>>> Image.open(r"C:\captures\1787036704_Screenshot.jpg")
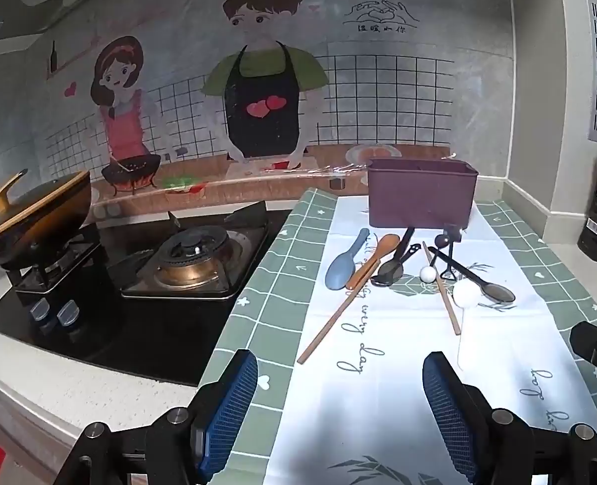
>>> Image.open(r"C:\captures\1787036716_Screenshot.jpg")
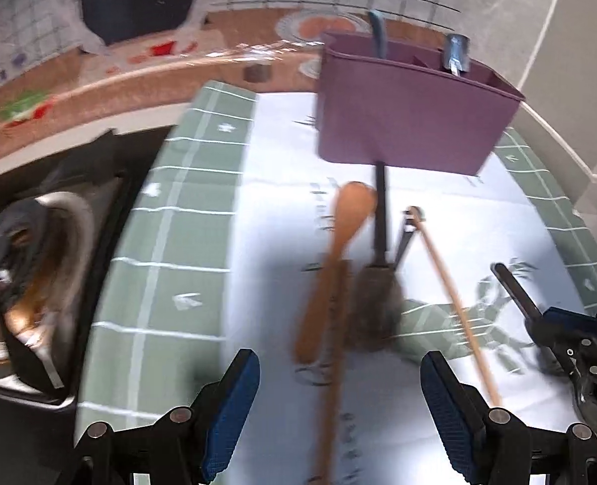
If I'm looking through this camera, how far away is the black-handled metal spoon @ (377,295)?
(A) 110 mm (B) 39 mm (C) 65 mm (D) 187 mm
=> D
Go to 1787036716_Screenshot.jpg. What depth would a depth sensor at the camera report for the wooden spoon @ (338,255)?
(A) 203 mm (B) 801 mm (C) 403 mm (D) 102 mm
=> A
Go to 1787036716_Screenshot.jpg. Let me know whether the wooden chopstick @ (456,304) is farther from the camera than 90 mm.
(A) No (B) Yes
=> B
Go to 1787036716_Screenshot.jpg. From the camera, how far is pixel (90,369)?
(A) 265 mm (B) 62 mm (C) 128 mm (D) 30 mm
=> C
